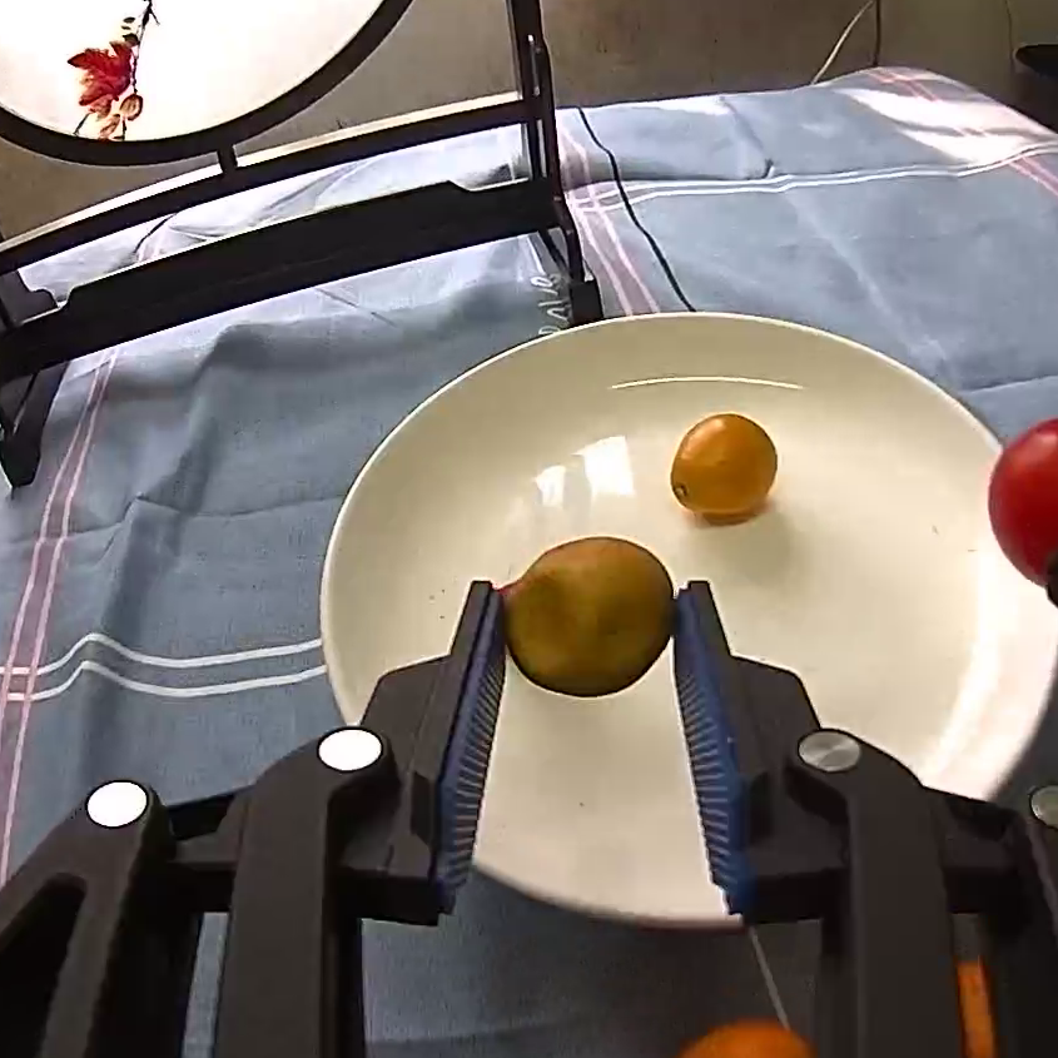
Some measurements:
Which side is the orange-yellow fruit near (725, 460) on compared to the black stand near (30, 331) in the image, right or left?
A. right
B. left
A.
Which side of the image would the black stand near (30, 331) move toward on its way to the white plate near (872, 579), the left or the right?
A. left
B. right
B.
Direction in the image for moving the black stand near (30, 331) to the white plate near (872, 579)? Select up or down.
A. down
B. up
A.
Does the orange-yellow fruit near (725, 460) come in wider than 7 centimetres?
A. No
B. Yes
A.
